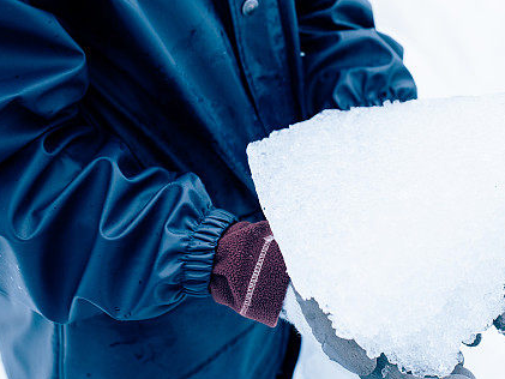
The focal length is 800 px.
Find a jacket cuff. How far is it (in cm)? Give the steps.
Location: (203, 252)
Edge pixels: (187, 295), (218, 209)
Apparent span = sqrt((218 - 187)**2 + (295 - 209)**2) = 91 px
True span ~ 8.2 cm
Distance = focal length * true span / apparent span = 800 * 8.2 / 91 = 72.1 cm
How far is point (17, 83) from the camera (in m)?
0.643
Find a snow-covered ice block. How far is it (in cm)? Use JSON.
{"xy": [413, 217], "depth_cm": 67.6}
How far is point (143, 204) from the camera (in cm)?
69.8
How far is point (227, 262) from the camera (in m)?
0.707
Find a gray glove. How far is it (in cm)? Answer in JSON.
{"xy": [391, 373], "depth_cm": 67.3}
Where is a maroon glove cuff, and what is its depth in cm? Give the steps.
Location: (250, 272)
Edge pixels: (239, 221), (264, 324)
Apparent span = sqrt((264 - 239)**2 + (324 - 221)**2) = 106 px
True span ~ 9.5 cm
Distance = focal length * true span / apparent span = 800 * 9.5 / 106 = 71.7 cm
